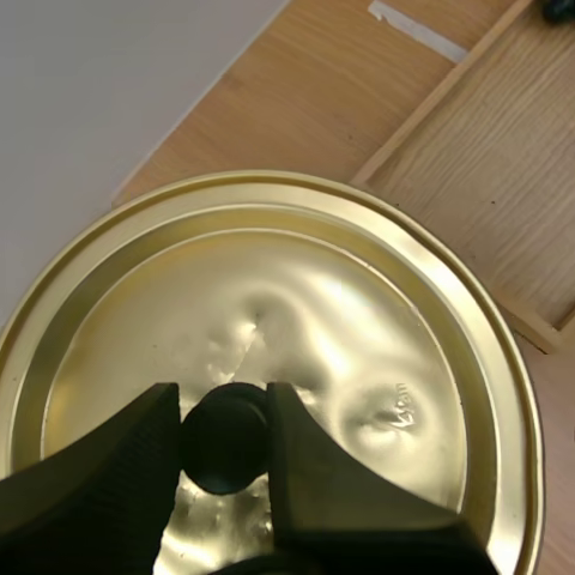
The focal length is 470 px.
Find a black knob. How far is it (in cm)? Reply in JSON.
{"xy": [223, 440], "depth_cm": 11.4}
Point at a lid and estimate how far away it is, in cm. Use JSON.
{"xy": [260, 278], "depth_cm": 14.8}
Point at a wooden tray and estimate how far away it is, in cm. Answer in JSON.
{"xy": [532, 132], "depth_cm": 29.9}
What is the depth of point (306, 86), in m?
0.35
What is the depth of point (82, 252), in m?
0.15
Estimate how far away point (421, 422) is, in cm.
13.6
